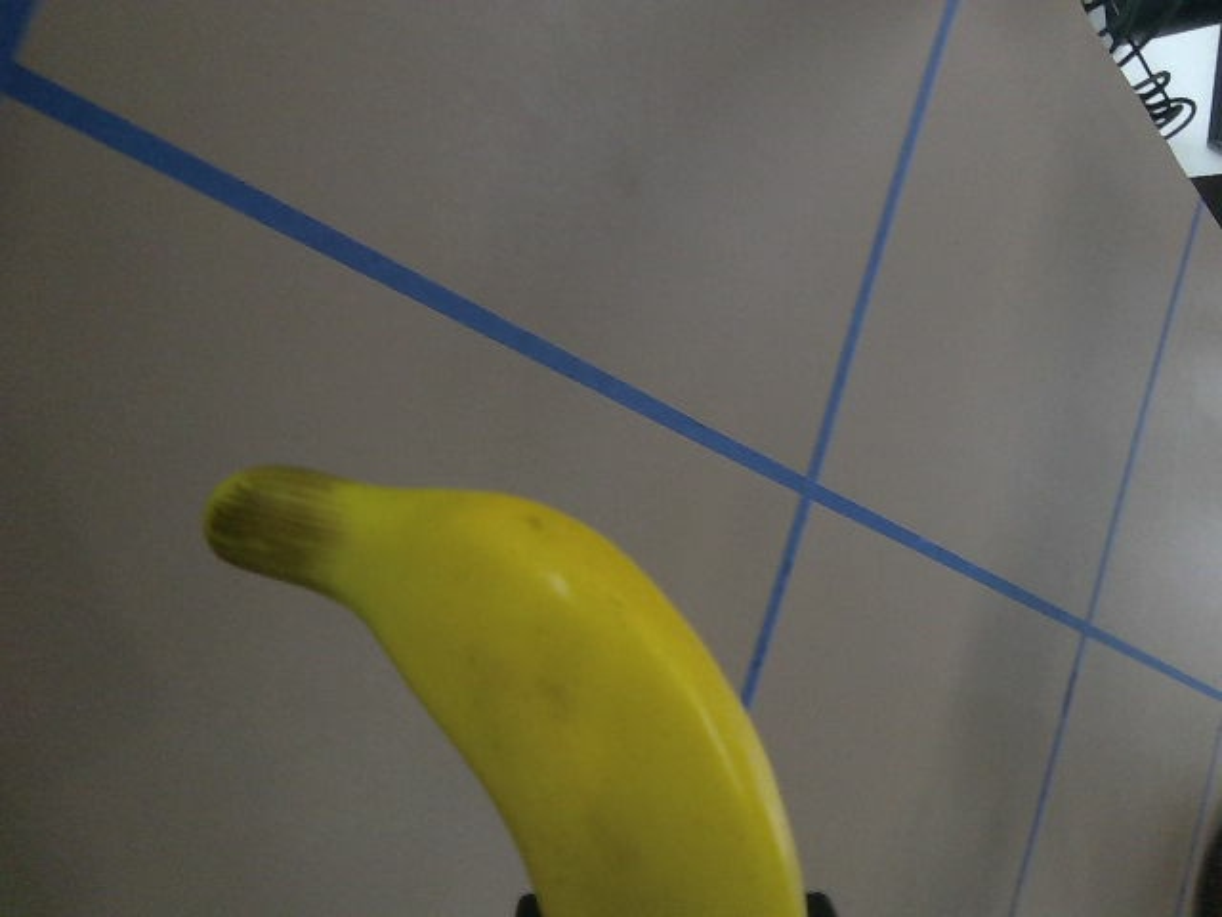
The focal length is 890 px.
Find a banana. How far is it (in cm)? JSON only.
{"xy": [608, 740], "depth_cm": 12.7}
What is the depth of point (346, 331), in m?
0.330
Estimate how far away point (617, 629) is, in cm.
13.3
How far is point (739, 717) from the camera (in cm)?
13.6
